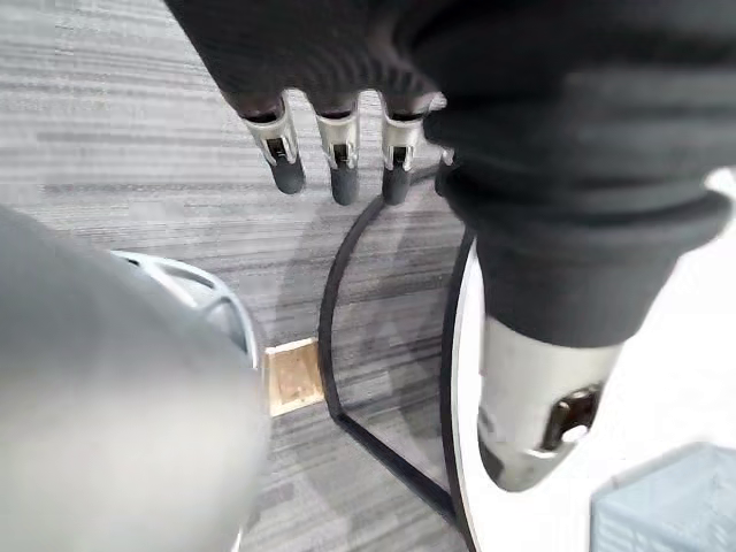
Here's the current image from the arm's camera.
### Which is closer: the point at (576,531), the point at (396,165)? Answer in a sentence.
That's the point at (396,165).

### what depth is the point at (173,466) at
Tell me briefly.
Maybe 147mm.

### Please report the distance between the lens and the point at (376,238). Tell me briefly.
Roughly 671mm.

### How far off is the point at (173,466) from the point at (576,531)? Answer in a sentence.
They're about 416mm apart.

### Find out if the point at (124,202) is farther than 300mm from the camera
Yes.

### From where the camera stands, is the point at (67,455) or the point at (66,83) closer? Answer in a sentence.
That's the point at (67,455).

